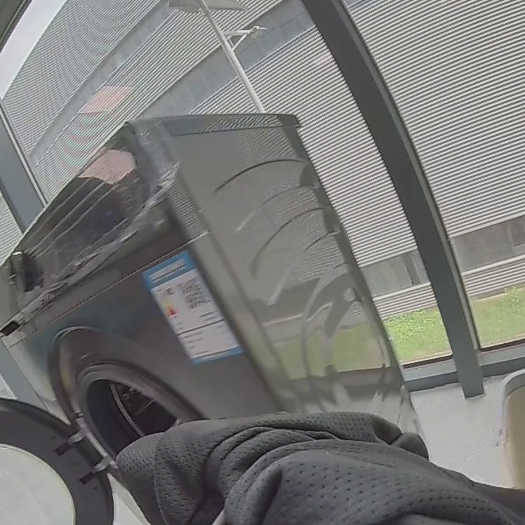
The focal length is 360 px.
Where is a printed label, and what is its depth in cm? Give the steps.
Pixel: (195, 316)
Opposite edges: (164, 262), (217, 358)
Apparent size = sqrt((217 - 164)^2 + (358 - 262)^2) = 110 px
Physical size: about 10.5 cm
Depth = focal length * physical size / apparent size = 360 * 10.5 / 110 = 34.4 cm
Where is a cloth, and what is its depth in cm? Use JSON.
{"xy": [340, 489], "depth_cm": 7.2}
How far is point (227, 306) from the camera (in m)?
0.33
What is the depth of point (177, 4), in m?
0.88
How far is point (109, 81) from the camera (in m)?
1.10
